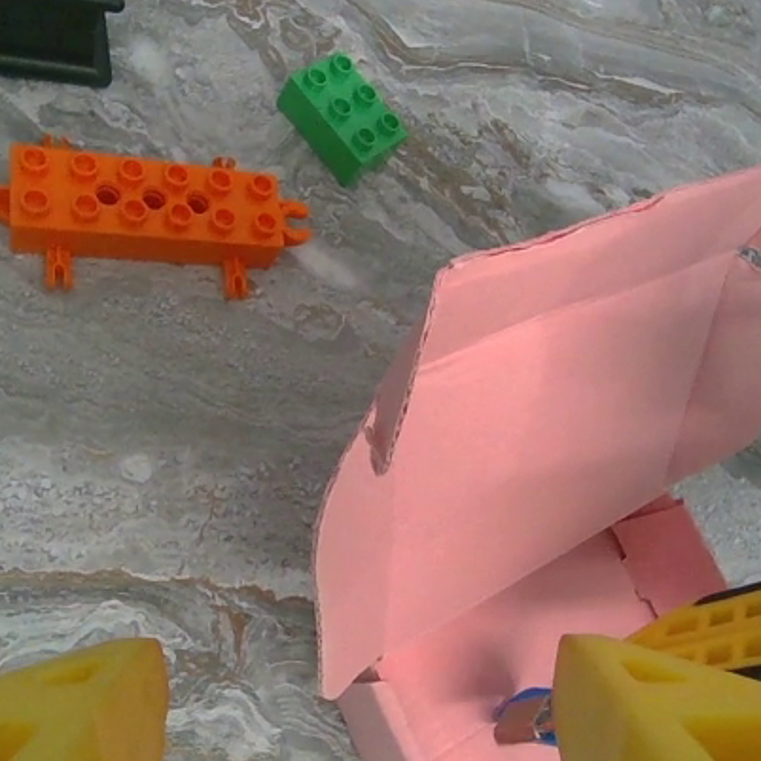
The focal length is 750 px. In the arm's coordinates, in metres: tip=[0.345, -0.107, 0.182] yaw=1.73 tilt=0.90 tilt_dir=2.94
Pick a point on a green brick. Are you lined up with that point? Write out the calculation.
Green brick: pixel (343, 116)
Spot straight below the gripper: (146, 689)
Error right in the image ~ 0.053 m
Error up in the image ~ 0.222 m
Image right, in the arm's axes = (cos(yaw), sin(yaw)) = (cos(1.73), sin(1.73)) = (-0.159, 0.987)
Image up, in the arm's axes = (-sin(yaw), cos(yaw)) = (-0.987, -0.159)
Move = error right * image right + error up * image up = 0.053 * (-0.159, 0.987) + 0.222 * (-0.987, -0.159) = (-0.228, 0.017) m
Target = tip + move = (0.345, -0.107) + (-0.228, 0.017) = (0.117, -0.090) m
Distance to move = sqrt((-0.228)**2 + 0.017**2) = 0.229 m
Lined up (within 0.02 m)? 0.229 >= 0.02, so no
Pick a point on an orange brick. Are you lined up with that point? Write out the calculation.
Orange brick: pixel (135, 203)
Spot straight below the gripper: (146, 689)
Error right in the image ~ -0.024 m
Error up in the image ~ 0.159 m
Image right, in the arm's axes = (cos(yaw), sin(yaw)) = (cos(1.73), sin(1.73)) = (-0.159, 0.987)
Image up, in the arm's axes = (-sin(yaw), cos(yaw)) = (-0.987, -0.159)
Move = error right * image right + error up * image up = -0.024 * (-0.159, 0.987) + 0.159 * (-0.987, -0.159) = (-0.153, -0.049) m
Target = tip + move = (0.345, -0.107) + (-0.153, -0.049) = (0.192, -0.156) m
Distance to move = sqrt((-0.153)**2 + (-0.049)**2) = 0.161 m
Lined up (within 0.02 m)? 0.161 >= 0.02, so no
